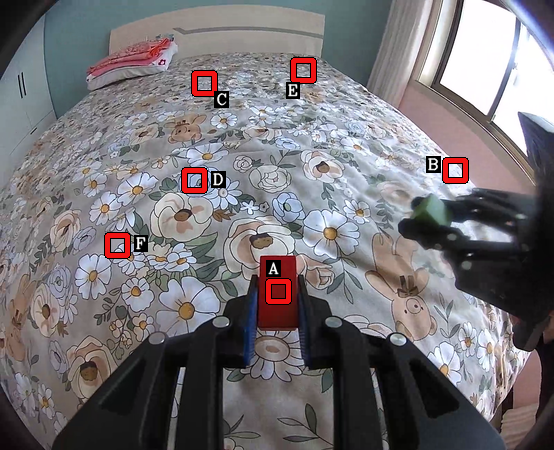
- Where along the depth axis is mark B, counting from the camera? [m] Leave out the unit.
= 0.49
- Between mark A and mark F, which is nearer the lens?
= mark A
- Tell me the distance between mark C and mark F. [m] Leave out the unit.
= 0.78
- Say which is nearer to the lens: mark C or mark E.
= mark C
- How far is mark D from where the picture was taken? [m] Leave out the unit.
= 0.31
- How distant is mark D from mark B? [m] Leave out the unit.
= 0.73
